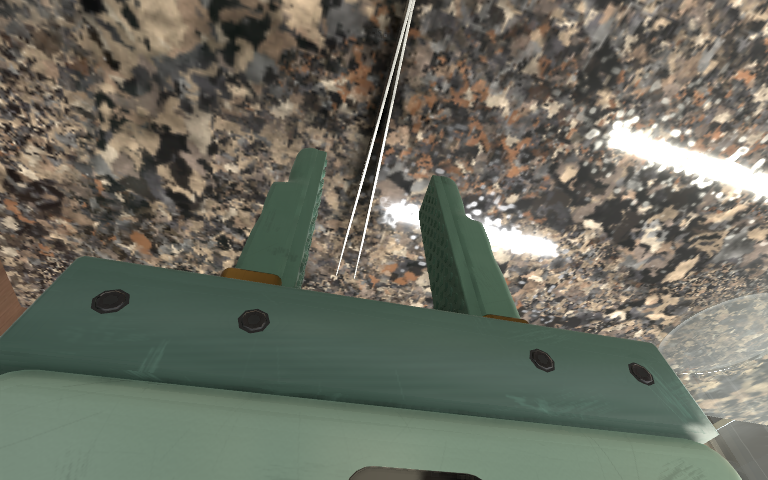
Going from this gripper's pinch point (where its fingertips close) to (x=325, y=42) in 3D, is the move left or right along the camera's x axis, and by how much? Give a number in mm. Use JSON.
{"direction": "left", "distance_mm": 21}

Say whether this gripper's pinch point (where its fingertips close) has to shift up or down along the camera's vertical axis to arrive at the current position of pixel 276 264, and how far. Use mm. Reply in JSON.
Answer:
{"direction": "down", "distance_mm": 28}

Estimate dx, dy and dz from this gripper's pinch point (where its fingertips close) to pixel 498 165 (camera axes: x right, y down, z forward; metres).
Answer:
(0.062, -0.015, 0.038)

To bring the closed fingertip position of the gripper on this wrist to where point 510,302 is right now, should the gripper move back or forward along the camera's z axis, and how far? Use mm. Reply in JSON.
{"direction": "back", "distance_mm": 54}

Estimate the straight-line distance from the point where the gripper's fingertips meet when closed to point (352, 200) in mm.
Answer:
51

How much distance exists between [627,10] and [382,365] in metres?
0.17

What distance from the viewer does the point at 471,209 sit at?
205 mm

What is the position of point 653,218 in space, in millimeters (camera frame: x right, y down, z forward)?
(153, -12, 211)

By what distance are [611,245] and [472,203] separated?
0.09 metres

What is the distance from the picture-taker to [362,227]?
211 millimetres

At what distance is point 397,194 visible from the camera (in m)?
0.20

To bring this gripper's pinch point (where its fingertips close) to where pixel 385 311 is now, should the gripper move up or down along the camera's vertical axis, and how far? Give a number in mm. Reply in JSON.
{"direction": "down", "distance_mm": 36}

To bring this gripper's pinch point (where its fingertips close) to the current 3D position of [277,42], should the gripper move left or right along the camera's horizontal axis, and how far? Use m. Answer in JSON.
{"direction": "left", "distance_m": 0.040}

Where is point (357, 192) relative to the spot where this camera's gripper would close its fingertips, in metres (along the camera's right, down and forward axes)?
(-0.010, -0.001, 0.037)

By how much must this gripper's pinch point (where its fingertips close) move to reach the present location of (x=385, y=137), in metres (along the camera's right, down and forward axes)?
(0.004, -0.024, 0.017)

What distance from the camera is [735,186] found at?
0.20m

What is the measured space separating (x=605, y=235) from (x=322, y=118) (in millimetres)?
174

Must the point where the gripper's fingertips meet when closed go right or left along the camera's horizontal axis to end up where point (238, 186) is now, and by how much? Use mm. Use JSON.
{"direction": "left", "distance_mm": 73}

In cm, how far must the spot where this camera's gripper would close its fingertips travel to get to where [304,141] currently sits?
5.1

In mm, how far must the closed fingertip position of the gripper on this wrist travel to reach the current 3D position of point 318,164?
28
